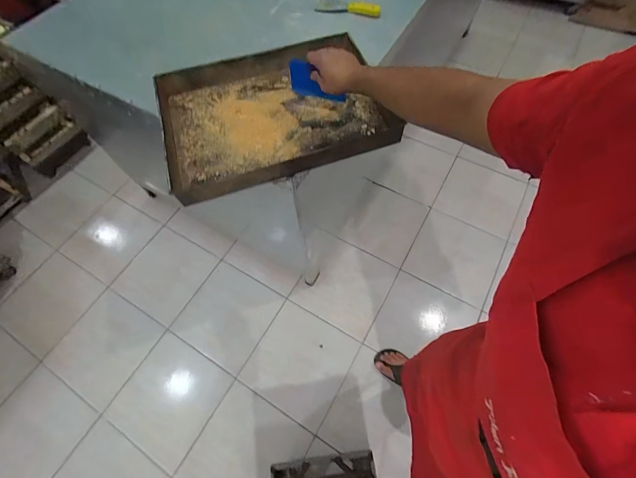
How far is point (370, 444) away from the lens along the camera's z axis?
1.146 meters

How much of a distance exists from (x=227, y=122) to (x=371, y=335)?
1012 millimetres

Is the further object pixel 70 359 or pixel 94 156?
pixel 94 156

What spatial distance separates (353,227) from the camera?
1504mm

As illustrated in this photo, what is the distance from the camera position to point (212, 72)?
0.770m

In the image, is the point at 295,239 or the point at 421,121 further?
the point at 295,239

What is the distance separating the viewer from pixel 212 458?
113.6 cm

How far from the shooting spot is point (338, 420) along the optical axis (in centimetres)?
117.8

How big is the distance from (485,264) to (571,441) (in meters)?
1.346

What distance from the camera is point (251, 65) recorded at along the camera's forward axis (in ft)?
2.545

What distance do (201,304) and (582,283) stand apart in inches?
54.71

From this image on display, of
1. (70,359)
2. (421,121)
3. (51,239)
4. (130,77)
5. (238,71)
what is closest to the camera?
(421,121)

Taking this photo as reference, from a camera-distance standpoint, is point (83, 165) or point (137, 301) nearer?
point (137, 301)

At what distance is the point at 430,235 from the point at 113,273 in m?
1.599

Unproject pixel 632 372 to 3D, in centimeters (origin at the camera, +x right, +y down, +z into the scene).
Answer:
(19.2, 8.1, 18.3)

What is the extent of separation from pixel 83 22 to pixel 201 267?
1.101 meters

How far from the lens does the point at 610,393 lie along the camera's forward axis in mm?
191

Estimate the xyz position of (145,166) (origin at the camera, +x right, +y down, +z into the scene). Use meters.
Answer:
(-0.789, -0.334, 1.374)

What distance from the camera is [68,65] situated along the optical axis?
50.77 inches

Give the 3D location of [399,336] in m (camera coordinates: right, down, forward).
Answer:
(0.353, 0.422, 1.297)

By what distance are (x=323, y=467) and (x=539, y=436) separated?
1.000m

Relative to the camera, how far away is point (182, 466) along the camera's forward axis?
111.9 cm

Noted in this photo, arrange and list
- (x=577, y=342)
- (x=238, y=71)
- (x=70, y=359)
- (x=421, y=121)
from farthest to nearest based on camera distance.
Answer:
1. (x=70, y=359)
2. (x=238, y=71)
3. (x=421, y=121)
4. (x=577, y=342)
